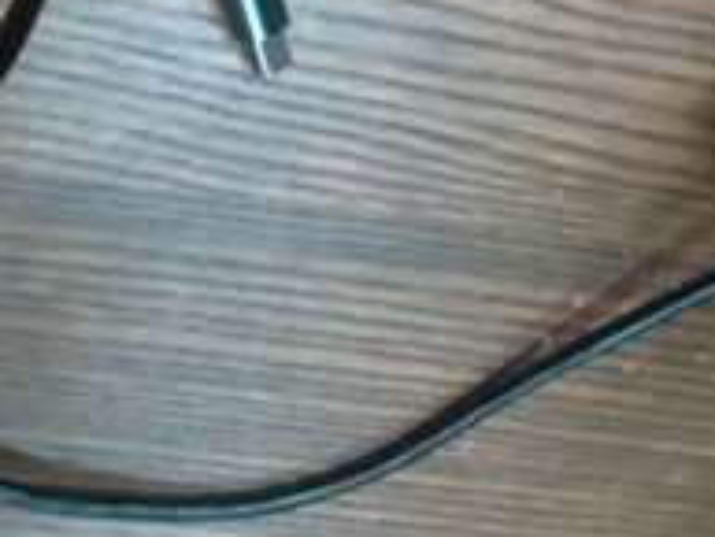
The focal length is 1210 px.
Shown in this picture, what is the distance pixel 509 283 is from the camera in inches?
10.09

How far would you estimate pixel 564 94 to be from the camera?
0.252 metres

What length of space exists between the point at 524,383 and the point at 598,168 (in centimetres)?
4.6

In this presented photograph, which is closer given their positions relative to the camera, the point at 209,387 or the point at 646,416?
the point at 209,387

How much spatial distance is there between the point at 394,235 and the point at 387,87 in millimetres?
30

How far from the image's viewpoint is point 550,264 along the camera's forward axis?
25.9 cm

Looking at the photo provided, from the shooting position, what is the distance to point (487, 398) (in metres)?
0.257

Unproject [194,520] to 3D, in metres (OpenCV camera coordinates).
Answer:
(-0.033, 0.051, 0.242)

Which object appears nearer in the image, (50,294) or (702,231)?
(50,294)

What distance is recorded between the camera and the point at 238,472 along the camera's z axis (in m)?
0.246

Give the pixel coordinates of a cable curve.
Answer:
(150,505)

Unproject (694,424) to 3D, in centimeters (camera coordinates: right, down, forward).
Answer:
(7.2, 3.4, 27.7)

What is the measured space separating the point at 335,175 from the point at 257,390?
46mm

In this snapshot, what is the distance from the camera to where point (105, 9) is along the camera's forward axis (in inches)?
8.63

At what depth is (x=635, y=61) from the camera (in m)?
0.255

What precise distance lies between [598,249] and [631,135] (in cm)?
2.4

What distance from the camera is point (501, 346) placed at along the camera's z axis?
25.9 centimetres

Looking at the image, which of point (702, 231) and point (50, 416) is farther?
point (702, 231)
